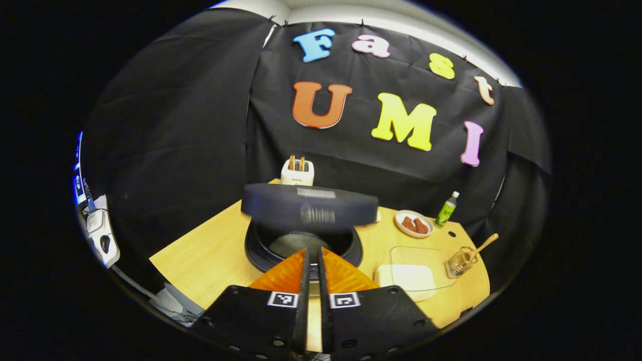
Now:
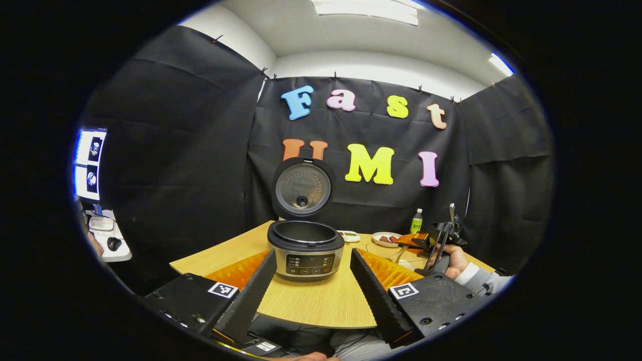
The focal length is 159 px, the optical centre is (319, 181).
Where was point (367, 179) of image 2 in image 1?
[399, 139]
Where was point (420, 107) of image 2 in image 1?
[467, 74]
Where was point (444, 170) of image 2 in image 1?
[486, 150]
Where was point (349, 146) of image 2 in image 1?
[380, 95]
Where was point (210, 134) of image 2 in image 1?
[202, 86]
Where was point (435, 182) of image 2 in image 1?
[476, 162]
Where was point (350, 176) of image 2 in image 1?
[378, 131]
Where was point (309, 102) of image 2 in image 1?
[329, 44]
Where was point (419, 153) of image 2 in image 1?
[465, 122]
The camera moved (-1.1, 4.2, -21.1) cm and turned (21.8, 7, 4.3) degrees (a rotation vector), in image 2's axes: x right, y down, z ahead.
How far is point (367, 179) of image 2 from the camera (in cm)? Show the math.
Same point in image 1: (399, 139)
Lens distortion: too large to triangulate
Depth ~ 100.1 cm
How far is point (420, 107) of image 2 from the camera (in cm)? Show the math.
Same point in image 1: (467, 74)
Lens distortion: too large to triangulate
Depth ~ 97.3 cm
